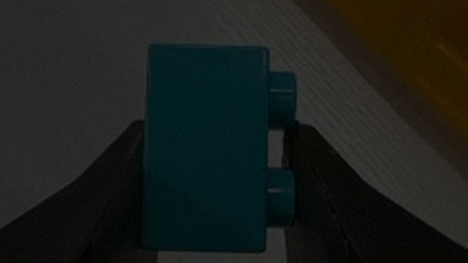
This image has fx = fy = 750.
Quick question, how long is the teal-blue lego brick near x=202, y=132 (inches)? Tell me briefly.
Maybe 1.2 in.
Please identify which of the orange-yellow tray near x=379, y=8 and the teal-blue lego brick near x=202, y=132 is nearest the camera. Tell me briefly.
The teal-blue lego brick, I think.
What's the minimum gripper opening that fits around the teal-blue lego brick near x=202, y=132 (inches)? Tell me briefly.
Around 0.8 in, I'd say.
